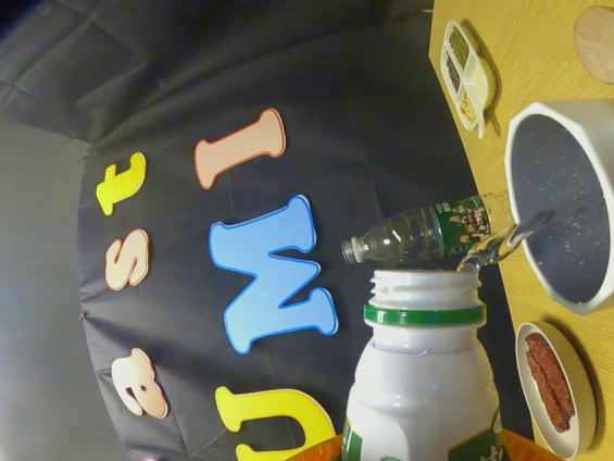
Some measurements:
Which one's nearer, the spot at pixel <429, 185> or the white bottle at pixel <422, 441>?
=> the white bottle at pixel <422, 441>
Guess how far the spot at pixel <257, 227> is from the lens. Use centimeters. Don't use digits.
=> seventy-eight centimetres
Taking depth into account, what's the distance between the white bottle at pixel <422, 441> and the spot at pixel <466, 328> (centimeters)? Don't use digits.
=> four centimetres
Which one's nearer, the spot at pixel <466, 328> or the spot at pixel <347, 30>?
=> the spot at pixel <466, 328>
